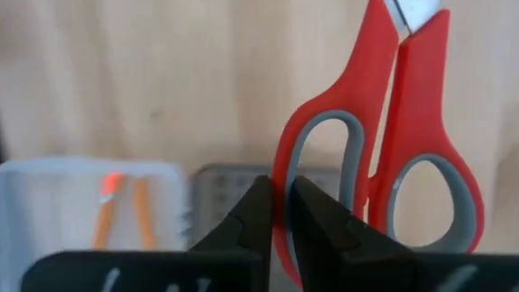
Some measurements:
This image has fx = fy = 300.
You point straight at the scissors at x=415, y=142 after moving 50 mm to the right and 16 mm up.
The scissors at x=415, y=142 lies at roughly 108 mm from the camera.
